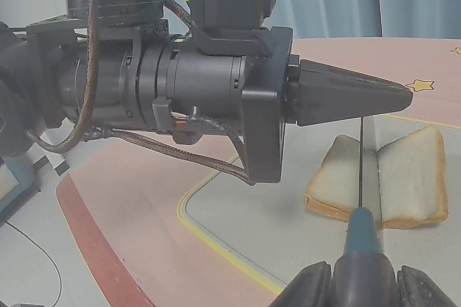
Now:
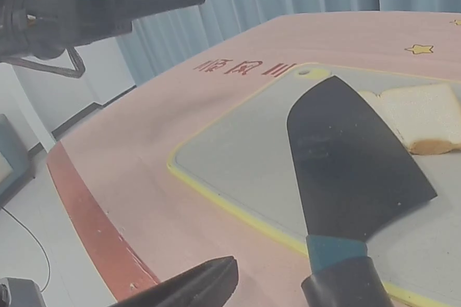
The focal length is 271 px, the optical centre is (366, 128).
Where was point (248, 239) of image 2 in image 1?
[259, 297]
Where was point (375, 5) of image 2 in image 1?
[377, 28]
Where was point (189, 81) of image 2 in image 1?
hidden
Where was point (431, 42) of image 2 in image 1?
[431, 77]
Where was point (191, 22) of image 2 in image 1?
hidden
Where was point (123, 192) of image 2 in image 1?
[136, 240]
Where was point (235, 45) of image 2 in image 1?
hidden
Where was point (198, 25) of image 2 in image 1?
hidden
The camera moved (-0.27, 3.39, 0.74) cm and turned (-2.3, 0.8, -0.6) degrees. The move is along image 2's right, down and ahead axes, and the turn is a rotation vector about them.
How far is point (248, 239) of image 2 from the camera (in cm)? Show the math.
Match in image 1: (259, 297)
Lens distortion: too large to triangulate
Depth by eye: about 13.3 cm
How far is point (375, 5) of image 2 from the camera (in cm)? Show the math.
Match in image 1: (377, 28)
Lens distortion: too large to triangulate
Depth by eye: about 101.3 cm
